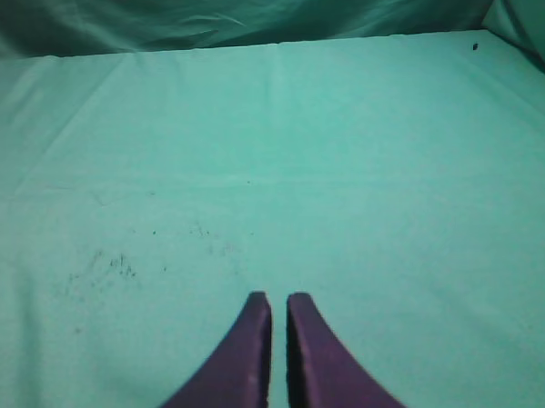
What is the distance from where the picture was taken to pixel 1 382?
26.2cm

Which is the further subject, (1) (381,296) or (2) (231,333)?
(1) (381,296)

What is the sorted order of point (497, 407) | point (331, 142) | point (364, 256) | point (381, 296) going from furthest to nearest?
point (331, 142)
point (364, 256)
point (381, 296)
point (497, 407)

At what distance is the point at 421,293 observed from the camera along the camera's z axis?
0.918ft

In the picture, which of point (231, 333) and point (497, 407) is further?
point (497, 407)

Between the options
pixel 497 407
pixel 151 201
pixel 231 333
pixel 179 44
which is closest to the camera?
pixel 231 333

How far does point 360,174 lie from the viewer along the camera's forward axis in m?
0.38

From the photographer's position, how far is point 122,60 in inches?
26.03

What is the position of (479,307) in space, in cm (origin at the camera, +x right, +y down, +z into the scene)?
(12.3, 6.2, 26.8)

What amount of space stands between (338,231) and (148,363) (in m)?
0.15

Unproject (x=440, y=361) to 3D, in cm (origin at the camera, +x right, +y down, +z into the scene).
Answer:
(9.1, 8.5, 24.4)

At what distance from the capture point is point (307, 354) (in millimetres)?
85

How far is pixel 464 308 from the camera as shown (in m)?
0.27

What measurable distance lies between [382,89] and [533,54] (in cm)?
19.4

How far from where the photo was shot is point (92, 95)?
573 mm

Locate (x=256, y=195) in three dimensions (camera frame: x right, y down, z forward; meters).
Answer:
(-0.014, -0.007, 0.375)

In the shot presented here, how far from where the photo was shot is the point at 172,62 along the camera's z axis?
63.3 cm

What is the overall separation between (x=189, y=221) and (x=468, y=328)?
0.695 feet

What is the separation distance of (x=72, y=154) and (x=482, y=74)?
454 mm

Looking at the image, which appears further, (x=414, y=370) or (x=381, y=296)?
(x=381, y=296)

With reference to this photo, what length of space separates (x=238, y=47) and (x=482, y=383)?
54.9cm

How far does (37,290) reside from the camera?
31.6 cm

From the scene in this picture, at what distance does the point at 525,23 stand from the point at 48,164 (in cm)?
55.4
